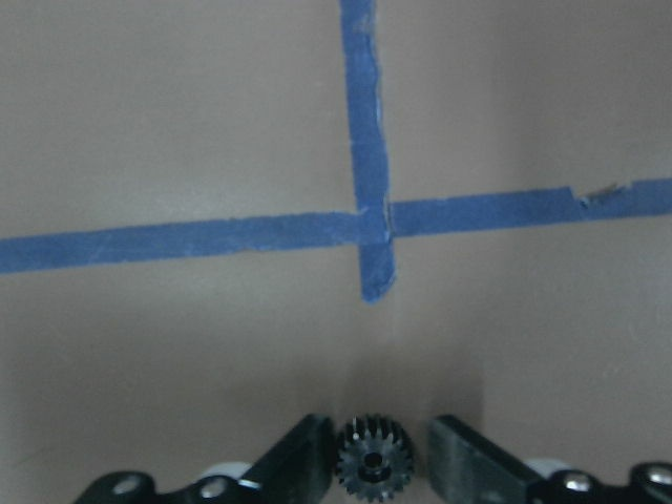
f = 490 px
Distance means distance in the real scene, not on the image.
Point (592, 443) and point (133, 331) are 0.139 metres apart.
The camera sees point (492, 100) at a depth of 0.132 metres.
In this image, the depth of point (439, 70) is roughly 0.131 metres.
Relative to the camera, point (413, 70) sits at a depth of 0.131 metres.
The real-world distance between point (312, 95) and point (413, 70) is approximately 0.028 metres.
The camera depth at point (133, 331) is 0.142 metres.
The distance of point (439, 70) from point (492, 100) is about 0.017 metres.
